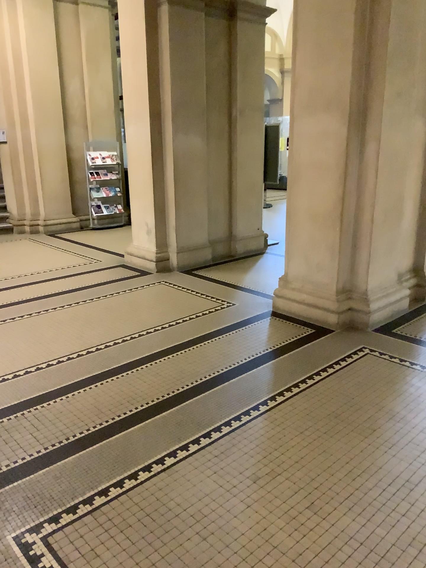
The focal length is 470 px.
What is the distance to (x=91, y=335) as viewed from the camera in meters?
3.95

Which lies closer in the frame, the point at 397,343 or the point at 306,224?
the point at 397,343

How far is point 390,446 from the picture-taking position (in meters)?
2.45

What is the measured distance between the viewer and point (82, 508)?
2051 mm

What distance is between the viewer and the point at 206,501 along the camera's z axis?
208 cm

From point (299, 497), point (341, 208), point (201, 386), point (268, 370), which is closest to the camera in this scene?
point (299, 497)

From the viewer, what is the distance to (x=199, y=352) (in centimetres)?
362

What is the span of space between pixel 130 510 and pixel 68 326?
7.77 feet

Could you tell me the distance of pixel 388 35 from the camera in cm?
369

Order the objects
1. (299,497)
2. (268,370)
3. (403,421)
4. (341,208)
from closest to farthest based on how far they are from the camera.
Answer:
(299,497) < (403,421) < (268,370) < (341,208)

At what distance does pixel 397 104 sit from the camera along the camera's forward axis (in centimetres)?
383

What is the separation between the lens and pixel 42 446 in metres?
2.47

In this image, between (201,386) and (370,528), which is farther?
(201,386)

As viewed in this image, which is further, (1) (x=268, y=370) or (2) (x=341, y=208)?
(2) (x=341, y=208)

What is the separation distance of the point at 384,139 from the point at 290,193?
2.87ft

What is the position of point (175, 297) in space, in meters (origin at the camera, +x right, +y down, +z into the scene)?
(-0.38, 0.20, 4.88)

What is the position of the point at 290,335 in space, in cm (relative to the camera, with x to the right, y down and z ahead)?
(66, 48, 394)

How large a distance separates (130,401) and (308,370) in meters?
1.24

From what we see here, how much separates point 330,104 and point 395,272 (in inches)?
62.7

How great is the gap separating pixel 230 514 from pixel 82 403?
1.27 meters

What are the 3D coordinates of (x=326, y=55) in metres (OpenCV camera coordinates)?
(0.89, -1.74, 3.69)

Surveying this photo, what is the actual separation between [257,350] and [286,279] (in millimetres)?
1034

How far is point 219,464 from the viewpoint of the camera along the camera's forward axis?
2.34 m
